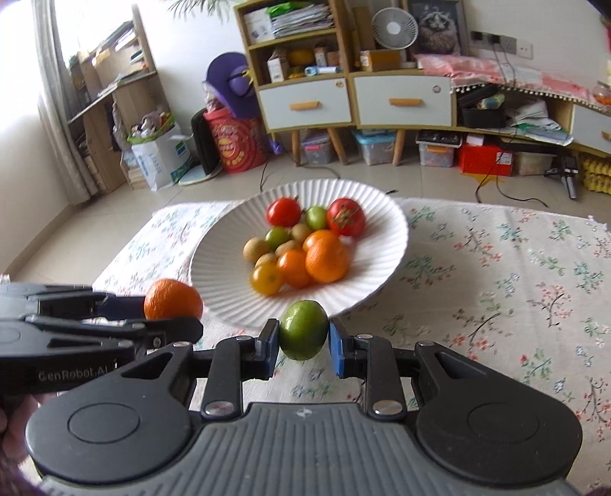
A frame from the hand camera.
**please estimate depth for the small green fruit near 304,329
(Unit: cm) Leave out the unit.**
12.8

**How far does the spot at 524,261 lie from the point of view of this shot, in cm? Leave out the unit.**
22.7

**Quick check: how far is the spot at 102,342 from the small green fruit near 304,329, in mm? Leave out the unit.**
92

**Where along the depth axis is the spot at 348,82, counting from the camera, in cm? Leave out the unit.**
87.9

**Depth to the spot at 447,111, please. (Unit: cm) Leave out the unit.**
83.0

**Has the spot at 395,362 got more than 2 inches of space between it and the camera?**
yep

